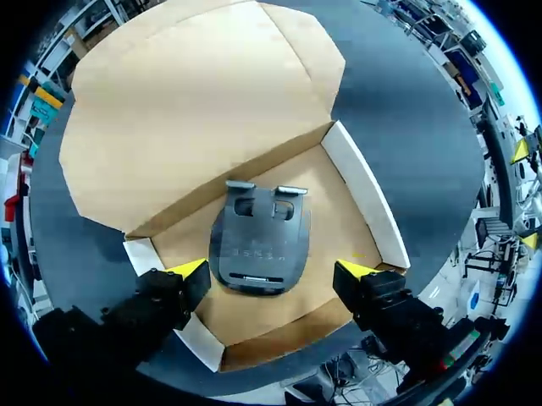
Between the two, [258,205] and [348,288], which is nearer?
[348,288]

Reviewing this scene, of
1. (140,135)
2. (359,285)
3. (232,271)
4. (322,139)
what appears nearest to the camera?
(359,285)

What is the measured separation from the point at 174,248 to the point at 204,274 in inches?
2.33

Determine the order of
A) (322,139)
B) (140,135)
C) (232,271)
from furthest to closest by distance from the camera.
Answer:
(322,139), (232,271), (140,135)

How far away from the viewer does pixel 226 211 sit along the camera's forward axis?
127 millimetres

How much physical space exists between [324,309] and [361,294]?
0.087m

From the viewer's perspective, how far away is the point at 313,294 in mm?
141

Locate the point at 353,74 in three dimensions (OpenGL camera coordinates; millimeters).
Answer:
(105, 162, -173)

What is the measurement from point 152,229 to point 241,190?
3.27 inches

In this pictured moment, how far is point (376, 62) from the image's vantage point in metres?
0.182

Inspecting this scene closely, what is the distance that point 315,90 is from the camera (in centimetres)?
11.1

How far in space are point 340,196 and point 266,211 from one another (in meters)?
0.070

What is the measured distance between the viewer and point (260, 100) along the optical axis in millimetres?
105

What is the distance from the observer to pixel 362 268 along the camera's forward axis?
83 mm

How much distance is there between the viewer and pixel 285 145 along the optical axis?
123 mm

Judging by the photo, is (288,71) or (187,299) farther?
(288,71)

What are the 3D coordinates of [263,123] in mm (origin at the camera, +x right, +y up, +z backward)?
(-6, 49, -110)

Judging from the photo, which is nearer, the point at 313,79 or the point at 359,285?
the point at 359,285

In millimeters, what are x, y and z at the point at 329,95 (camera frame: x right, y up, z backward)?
(42, 78, -113)

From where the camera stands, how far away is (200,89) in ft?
0.309

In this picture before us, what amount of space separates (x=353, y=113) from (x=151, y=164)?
0.194m

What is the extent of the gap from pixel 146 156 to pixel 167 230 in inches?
2.87

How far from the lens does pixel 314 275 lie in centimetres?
14.3
